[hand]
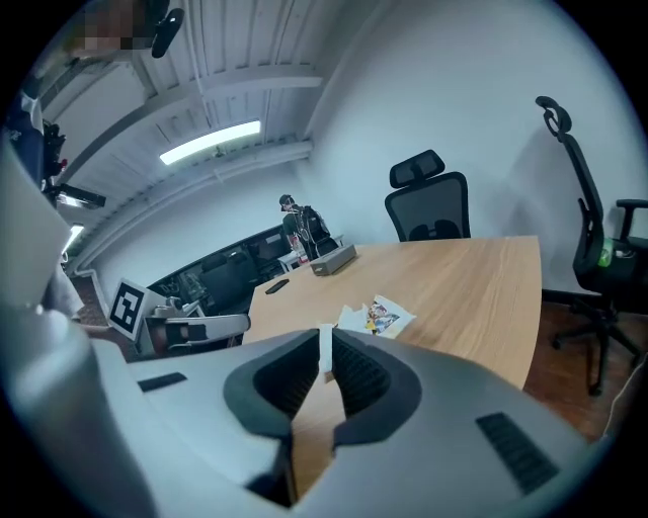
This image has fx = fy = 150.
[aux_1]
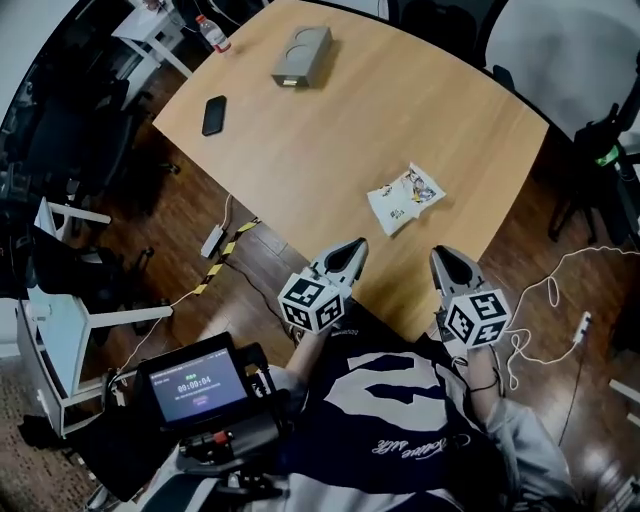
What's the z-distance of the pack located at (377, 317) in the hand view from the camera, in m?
0.24
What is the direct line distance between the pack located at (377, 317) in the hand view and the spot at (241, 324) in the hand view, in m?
0.21
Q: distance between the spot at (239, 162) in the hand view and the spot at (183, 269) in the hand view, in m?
2.21
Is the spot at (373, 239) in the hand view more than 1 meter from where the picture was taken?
yes
